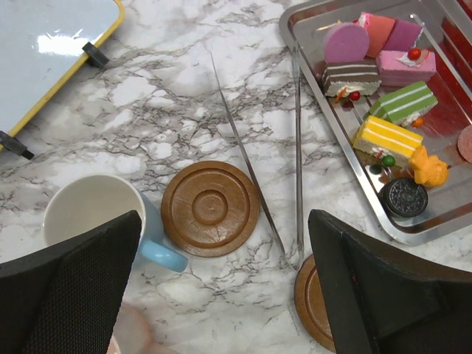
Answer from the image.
Of the blue cup at <92, 199> and the steel tray at <305, 22>, the more remote from the camera is the steel tray.
From the image, the width of the round pink cake at <346, 40> is estimated at 2.2 inches.
The distance from the camera to the round pink cake at <346, 40> is 13.6 inches.
The 3D distance between the blue cup at <92, 199> and the steel tray at <305, 22> comes to 14.3 inches.
